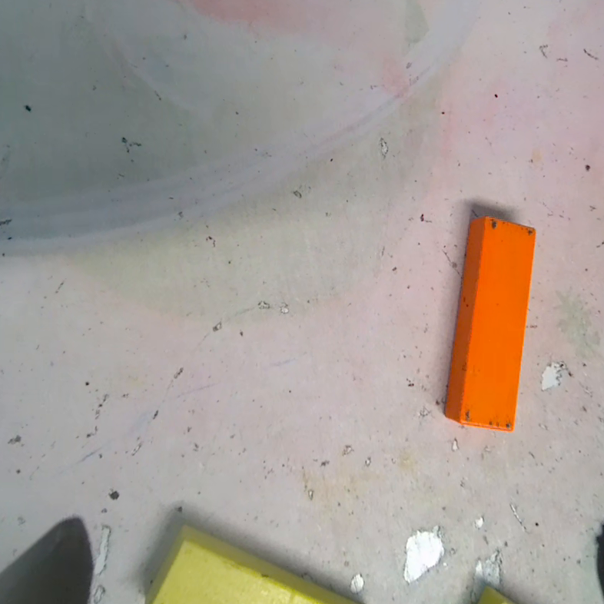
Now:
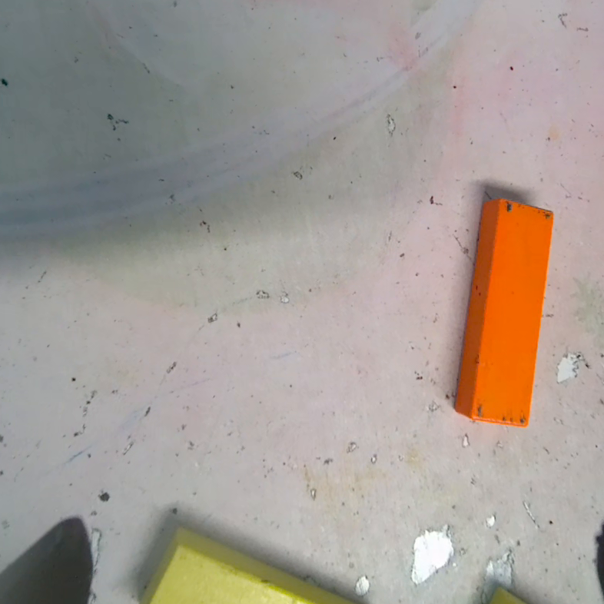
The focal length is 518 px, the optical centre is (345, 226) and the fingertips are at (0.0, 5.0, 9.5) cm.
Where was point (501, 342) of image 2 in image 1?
[488, 351]
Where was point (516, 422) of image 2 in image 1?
[502, 427]
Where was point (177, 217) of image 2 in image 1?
[185, 232]
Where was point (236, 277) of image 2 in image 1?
[239, 289]
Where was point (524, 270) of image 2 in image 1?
[509, 283]
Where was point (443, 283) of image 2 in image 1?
[432, 295]
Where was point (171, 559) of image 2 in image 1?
[177, 554]
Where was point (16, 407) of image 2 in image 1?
[33, 409]
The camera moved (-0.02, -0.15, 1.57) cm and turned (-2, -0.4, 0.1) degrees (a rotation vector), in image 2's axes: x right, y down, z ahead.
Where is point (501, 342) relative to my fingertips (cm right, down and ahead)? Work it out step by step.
Match in image 1: (488, 351)
Lens distortion: small, but non-square pixels can throw off triangulation
Depth by eye ~ 21.9 cm
Right of the camera ~ 6.6 cm
Down from the camera ~ 4.6 cm
From the fingertips = (right, down, depth) - fingertips = (6.6, 4.6, 21.9) - (0.0, 5.0, 9.5) = (6.6, -0.4, 12.4) cm
Is that point where the fingertips would close? no
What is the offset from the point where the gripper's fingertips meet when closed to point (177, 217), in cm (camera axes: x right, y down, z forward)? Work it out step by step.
Match in image 1: (185, 232)
Lens distortion: small
Without the rotation = (185, 232) rotated by (2, 0.4, -0.1) degrees = (189, 214)
Disparity in x = 189 - 177 = 12 px
Pixels from centre = 189 - 345 = -156 px
Depth = (focal length * move right - pixels from centre * move ahead) / disparity = (518 * (-0.02) - (-156) * 1.57) / 12 = (-10.36 - (-244.92)) / 12 = 234.56 / 12 = 19.5 cm
Right of the camera = (x - centre x) * depth / focal length = (177 - 345) * 19.5 / 518 = -6.3 cm
Down from the camera = (y - centre y) * depth / focal length = (217 - 226) * 19.5 / 518 = -0.3 cm
From the fingertips = (right, down, depth) - fingertips = (-6.3, -0.3, 19.5) - (0.0, 5.0, 9.5) = (-6.3, -5.3, 10.0) cm
Is that point where the fingertips would close? no
